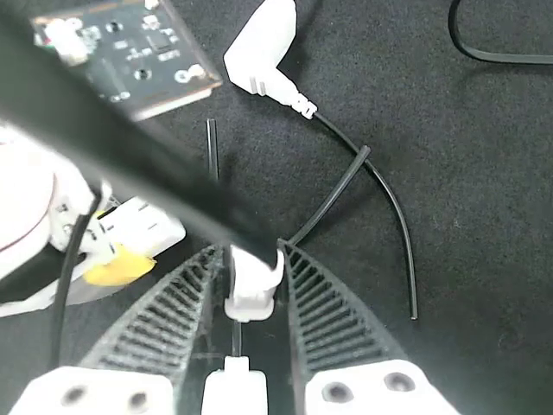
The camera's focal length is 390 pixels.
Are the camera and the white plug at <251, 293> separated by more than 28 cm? No.
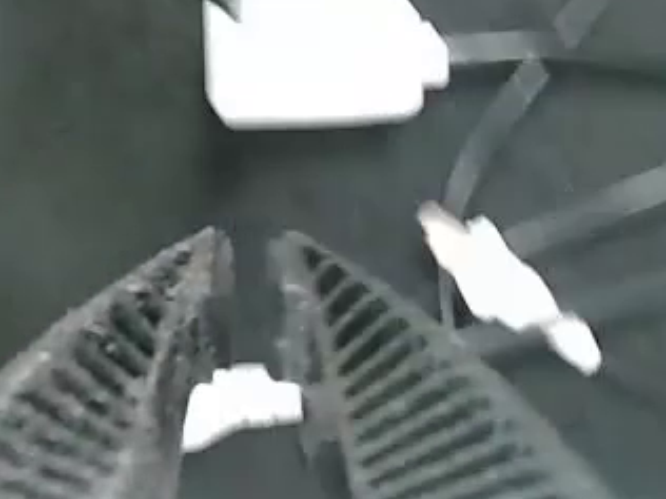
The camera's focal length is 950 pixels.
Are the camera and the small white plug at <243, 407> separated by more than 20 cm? Yes.
